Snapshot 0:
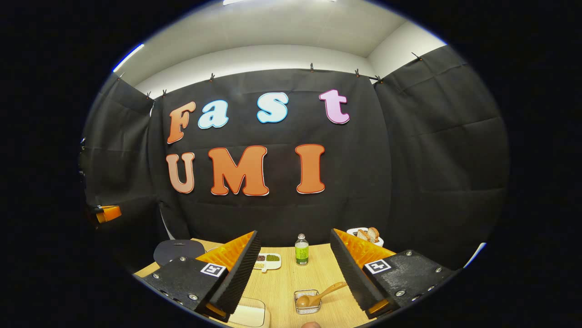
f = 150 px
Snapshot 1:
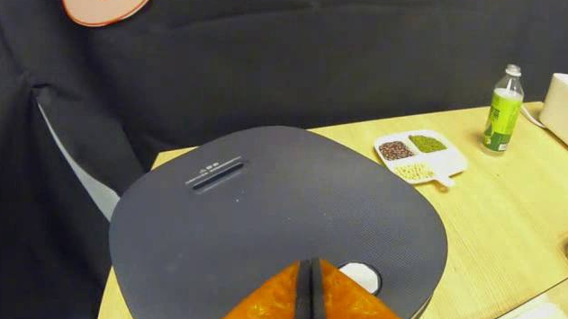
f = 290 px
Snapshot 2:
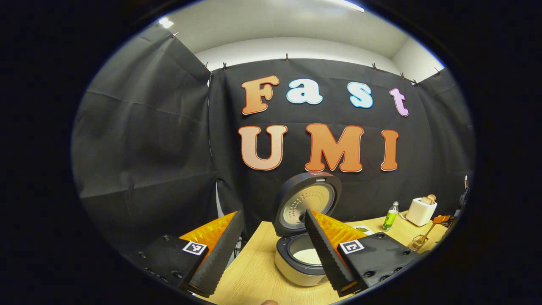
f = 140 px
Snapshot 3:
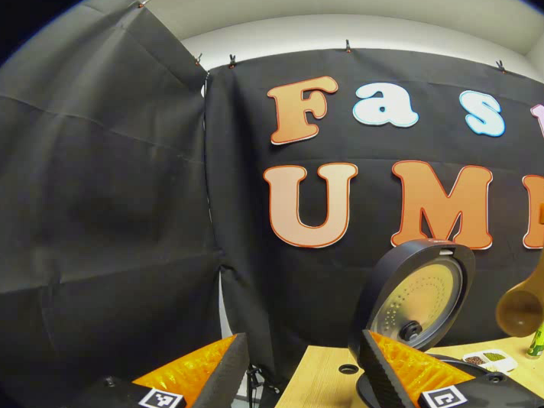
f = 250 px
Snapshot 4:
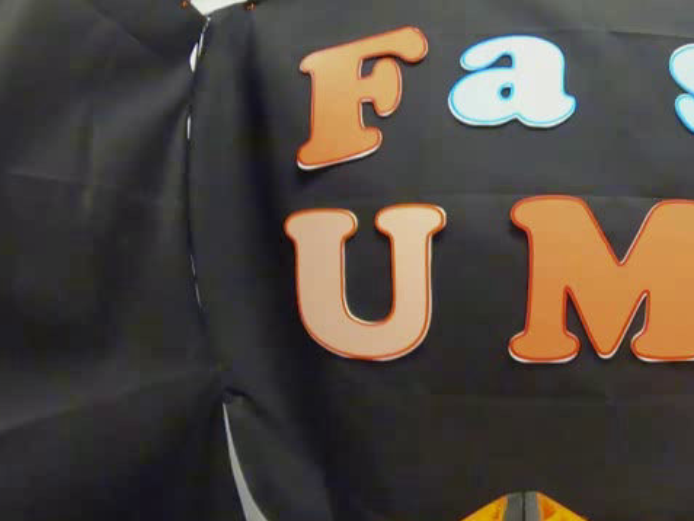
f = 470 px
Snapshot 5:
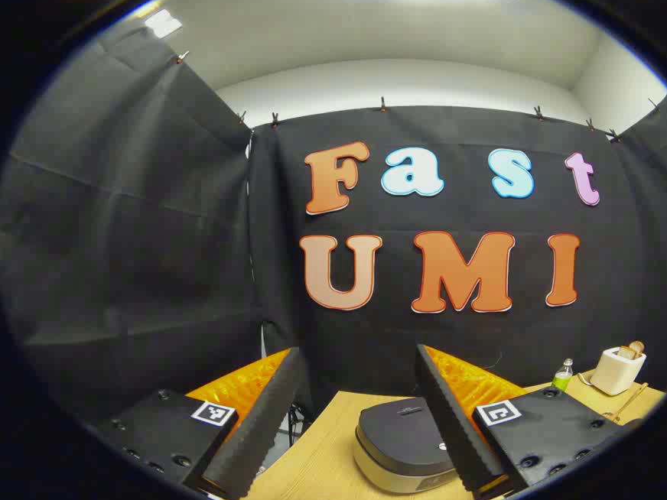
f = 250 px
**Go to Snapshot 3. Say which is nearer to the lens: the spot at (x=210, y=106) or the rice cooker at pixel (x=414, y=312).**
the rice cooker at pixel (x=414, y=312)

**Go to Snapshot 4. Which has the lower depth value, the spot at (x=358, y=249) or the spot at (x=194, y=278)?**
the spot at (x=358, y=249)

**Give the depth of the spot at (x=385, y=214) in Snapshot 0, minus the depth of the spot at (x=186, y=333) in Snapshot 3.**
168 mm

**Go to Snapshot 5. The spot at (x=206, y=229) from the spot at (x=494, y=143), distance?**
about 1168 mm

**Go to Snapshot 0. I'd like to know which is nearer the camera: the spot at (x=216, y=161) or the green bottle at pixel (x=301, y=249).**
the green bottle at pixel (x=301, y=249)

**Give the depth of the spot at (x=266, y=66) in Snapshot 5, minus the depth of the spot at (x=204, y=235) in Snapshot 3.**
372 mm

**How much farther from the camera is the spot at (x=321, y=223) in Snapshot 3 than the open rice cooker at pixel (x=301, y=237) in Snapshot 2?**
424 mm

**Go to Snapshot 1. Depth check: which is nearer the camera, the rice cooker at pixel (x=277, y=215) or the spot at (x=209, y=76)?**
the rice cooker at pixel (x=277, y=215)

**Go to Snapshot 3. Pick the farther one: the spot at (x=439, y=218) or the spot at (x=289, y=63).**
the spot at (x=289, y=63)

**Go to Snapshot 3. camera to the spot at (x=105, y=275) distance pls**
about 429 mm

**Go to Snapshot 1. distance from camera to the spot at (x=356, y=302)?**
about 104 mm

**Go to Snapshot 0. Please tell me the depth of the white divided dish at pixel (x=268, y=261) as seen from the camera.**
about 581 mm

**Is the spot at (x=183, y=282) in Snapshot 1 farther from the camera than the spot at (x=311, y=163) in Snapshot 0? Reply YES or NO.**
NO

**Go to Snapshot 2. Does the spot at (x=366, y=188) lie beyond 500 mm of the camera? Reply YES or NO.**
YES

